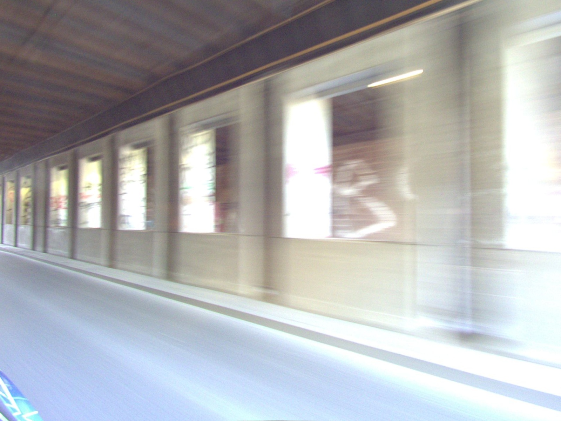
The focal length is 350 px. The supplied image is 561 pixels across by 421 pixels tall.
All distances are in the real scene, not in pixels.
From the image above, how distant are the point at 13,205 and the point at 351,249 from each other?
2130 centimetres

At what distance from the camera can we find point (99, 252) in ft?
34.5

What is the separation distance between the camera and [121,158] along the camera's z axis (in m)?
9.69

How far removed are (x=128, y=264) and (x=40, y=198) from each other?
27.5 ft

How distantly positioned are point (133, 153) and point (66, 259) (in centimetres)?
532

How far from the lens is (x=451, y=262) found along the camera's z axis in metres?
4.08

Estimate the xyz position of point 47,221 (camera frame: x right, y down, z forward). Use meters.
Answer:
(-9.47, 0.43, 14.20)

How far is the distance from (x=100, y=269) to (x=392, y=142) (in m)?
9.62

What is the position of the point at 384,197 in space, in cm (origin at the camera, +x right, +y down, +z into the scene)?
(334, -41, 1128)

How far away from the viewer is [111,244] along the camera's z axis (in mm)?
10209

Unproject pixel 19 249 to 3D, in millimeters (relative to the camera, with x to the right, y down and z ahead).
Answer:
(-12524, 1815, 16800)

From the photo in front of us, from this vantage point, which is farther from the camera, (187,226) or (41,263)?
(41,263)

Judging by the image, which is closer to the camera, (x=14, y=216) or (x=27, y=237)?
(x=27, y=237)

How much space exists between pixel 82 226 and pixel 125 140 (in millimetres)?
4078

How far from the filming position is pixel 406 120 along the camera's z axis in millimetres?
4383

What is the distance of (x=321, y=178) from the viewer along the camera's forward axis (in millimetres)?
6026

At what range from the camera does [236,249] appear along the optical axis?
6.48 meters

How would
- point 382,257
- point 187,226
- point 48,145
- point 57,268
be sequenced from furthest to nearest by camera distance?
point 48,145 > point 57,268 > point 187,226 > point 382,257

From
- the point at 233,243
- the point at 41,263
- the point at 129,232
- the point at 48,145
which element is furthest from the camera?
the point at 48,145

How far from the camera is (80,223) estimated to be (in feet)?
38.5

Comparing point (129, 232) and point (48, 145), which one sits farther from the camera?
point (48, 145)

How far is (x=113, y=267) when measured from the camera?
33.4 ft

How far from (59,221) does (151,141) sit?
7.76m
